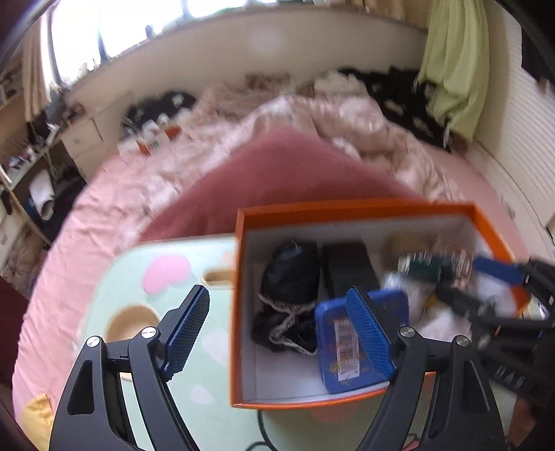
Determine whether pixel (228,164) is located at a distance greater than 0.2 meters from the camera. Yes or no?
Yes
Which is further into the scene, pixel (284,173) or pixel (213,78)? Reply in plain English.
It's pixel (213,78).
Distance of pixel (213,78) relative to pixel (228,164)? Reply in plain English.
The distance is about 0.902 meters.
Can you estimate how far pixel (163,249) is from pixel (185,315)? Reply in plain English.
approx 0.153 meters
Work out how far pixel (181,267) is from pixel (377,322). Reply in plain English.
The distance is about 0.179 meters.
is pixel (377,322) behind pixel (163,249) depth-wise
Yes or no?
No
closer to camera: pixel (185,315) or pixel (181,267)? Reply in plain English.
Pixel (185,315) is nearer the lens.
